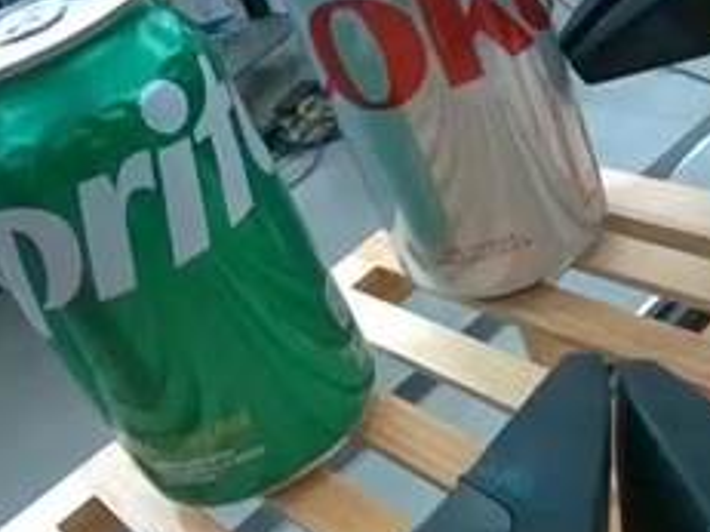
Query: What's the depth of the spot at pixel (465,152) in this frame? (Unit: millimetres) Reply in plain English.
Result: Its depth is about 263 mm.
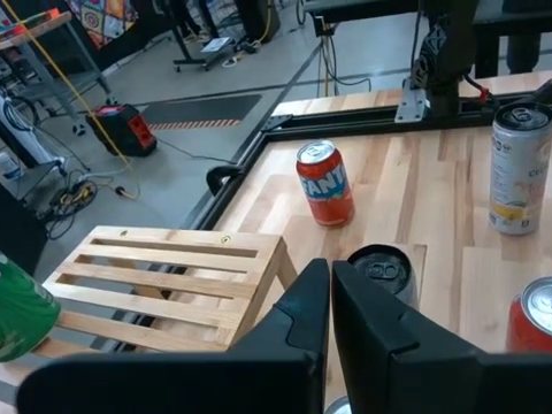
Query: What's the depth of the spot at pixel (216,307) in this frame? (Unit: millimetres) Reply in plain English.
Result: Its depth is about 303 mm.
